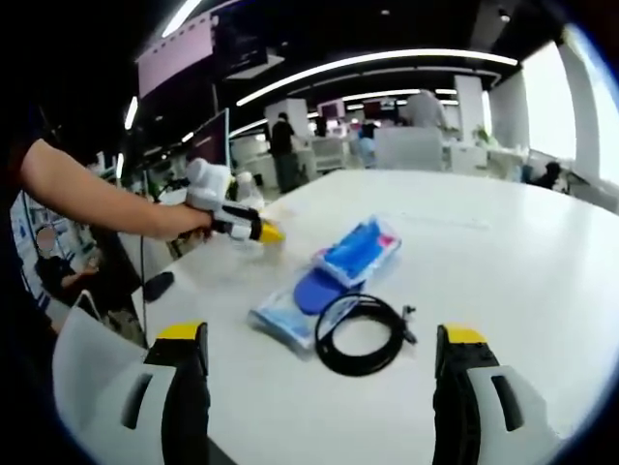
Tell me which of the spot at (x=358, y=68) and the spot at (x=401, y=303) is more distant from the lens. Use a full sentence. Looking at the spot at (x=358, y=68) and the spot at (x=401, y=303), the one further back is the spot at (x=358, y=68).
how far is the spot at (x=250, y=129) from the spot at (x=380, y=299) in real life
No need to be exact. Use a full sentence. The spot at (x=380, y=299) and the spot at (x=250, y=129) sit about 6039 mm from each other.
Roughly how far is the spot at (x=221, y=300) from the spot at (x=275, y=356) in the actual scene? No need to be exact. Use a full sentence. Going straight from the spot at (x=221, y=300) to the spot at (x=275, y=356) covers 162 mm.
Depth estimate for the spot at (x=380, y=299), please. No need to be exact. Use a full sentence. The spot at (x=380, y=299) sits 252 mm from the camera.
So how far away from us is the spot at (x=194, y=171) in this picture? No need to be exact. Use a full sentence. The spot at (x=194, y=171) sits 254 mm from the camera.
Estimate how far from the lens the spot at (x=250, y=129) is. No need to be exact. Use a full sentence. Relative to the camera, the spot at (x=250, y=129) sits at a depth of 5035 mm.
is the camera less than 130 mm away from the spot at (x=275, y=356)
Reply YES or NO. NO
